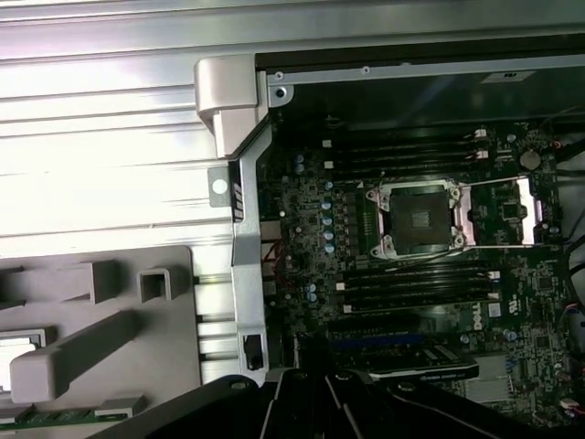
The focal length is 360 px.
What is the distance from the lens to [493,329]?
35.5 centimetres

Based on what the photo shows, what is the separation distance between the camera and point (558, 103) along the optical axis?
1.025 ft

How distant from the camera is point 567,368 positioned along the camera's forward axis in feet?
1.165

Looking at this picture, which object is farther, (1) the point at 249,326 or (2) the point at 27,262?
(2) the point at 27,262

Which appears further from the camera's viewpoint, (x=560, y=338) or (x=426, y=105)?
(x=560, y=338)

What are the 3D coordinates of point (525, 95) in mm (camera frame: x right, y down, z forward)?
(187, -104, 285)

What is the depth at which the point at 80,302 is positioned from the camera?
363mm

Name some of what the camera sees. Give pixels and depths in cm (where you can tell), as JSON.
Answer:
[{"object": "grey plastic holder", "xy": [47, 302], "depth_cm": 36.2}, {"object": "pale square cpu", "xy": [15, 351]}]

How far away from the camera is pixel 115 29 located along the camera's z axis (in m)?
0.373

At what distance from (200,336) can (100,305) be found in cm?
10.6

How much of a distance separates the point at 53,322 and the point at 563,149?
21.66 inches

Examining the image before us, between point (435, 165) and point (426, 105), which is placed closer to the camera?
point (426, 105)

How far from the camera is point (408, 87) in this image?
0.234 meters

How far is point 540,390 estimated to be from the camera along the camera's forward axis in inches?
13.98

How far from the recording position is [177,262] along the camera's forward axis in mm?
366

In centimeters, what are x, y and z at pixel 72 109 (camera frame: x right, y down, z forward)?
(-22.6, -12.2, 37.2)

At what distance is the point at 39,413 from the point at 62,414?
0.024 meters

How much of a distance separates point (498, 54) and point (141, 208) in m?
0.329
